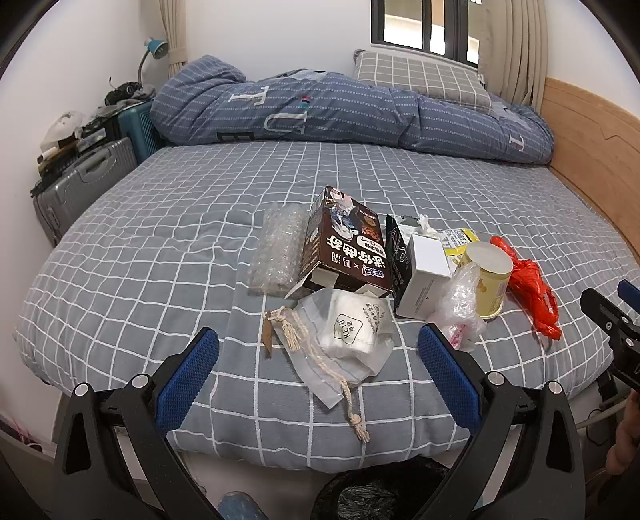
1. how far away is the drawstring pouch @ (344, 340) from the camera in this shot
The depth is 20.4 centimetres.
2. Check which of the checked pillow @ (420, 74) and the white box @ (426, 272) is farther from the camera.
The checked pillow is the farther one.
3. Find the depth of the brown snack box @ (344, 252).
Looks like 25.6 centimetres.
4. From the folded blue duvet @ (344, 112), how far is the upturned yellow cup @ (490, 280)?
About 71.1 centimetres, straight-line.
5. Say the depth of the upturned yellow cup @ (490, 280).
I'd say 21.6 centimetres.
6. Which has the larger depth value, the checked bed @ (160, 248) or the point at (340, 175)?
The more distant is the point at (340, 175).
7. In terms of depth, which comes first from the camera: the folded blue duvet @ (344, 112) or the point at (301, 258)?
It's the point at (301, 258).
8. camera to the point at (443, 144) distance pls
Close to 73.6 centimetres.
